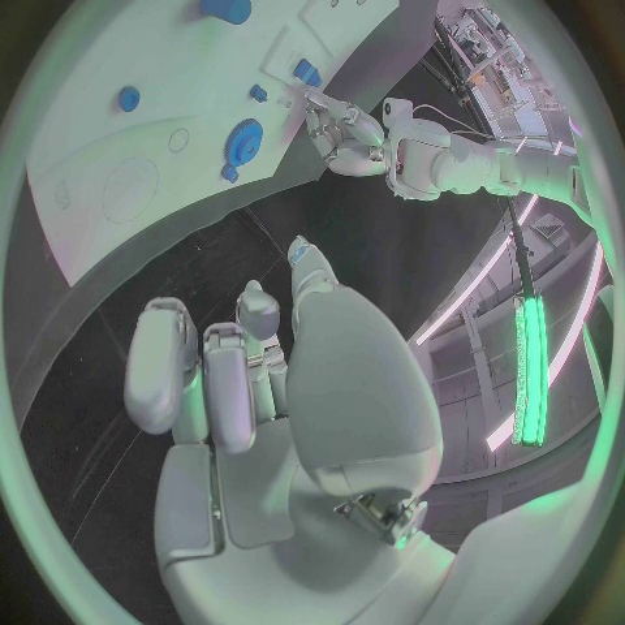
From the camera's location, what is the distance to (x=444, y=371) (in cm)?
239.0

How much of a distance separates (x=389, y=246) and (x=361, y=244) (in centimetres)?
18.5

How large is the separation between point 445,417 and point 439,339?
1.170 m

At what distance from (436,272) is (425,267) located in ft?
0.346

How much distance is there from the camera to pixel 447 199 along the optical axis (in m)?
0.808

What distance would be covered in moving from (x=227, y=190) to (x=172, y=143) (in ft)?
0.518

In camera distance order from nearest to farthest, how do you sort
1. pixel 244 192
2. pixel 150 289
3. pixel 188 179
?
pixel 188 179 → pixel 244 192 → pixel 150 289

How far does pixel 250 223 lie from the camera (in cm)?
85.2

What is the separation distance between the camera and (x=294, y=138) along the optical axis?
0.994ft

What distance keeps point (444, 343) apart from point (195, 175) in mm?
3687

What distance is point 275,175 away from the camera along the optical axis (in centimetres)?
36.9

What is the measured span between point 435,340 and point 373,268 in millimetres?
2712

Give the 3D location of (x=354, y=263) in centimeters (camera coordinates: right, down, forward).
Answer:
(30.0, -24.0, 104.9)

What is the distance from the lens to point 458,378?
211.7cm

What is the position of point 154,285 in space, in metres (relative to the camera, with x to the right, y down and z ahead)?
(-0.599, -0.083, 0.536)

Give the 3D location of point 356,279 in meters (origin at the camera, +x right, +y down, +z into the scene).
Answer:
(0.315, -0.166, 1.079)

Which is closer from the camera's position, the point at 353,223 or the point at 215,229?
the point at 215,229

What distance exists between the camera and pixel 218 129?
147 mm

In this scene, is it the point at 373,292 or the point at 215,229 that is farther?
the point at 373,292

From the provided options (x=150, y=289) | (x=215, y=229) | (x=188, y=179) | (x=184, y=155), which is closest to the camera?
(x=184, y=155)

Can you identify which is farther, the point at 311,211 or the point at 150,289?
the point at 311,211

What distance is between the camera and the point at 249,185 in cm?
31.3

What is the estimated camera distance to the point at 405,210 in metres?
0.893
